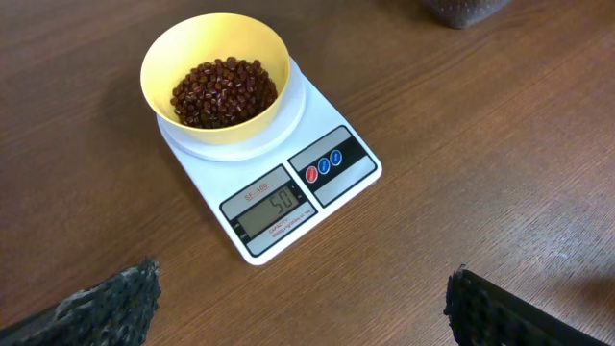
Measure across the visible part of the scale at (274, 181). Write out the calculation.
Actual span ≈ 14.9 cm
Edges: (203, 195), (330, 106)
Apparent span = sqrt((330 - 203)^2 + (195 - 106)^2) = 155 px
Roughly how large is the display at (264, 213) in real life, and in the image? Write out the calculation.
Actual span ≈ 5.2 cm
Edges: (244, 228), (292, 193)
Apparent span = sqrt((292 - 244)^2 + (228 - 193)^2) = 59 px
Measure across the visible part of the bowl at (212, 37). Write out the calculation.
Actual span ≈ 11.6 cm
Edges: (148, 50), (280, 99)
Apparent span = sqrt((280 - 148)^2 + (99 - 50)^2) = 141 px
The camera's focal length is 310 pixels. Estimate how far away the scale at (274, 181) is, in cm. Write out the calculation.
Distance from the camera = focal length * actual span / apparent span = 310 * 14.9 / 155 = 29.8 cm
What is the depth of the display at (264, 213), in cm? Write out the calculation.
Distance from the camera = focal length * actual span / apparent span = 310 * 5.2 / 59 = 27.3 cm
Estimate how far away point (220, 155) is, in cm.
27.4
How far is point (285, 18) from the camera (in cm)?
39.6
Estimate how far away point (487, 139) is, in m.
0.34
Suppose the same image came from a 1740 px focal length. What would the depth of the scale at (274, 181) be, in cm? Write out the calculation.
Distance from the camera = focal length * actual span / apparent span = 1740 * 14.9 / 155 = 167.3 cm
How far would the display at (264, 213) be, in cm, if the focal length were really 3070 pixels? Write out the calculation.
Distance from the camera = focal length * actual span / apparent span = 3070 * 5.2 / 59 = 270.6 cm
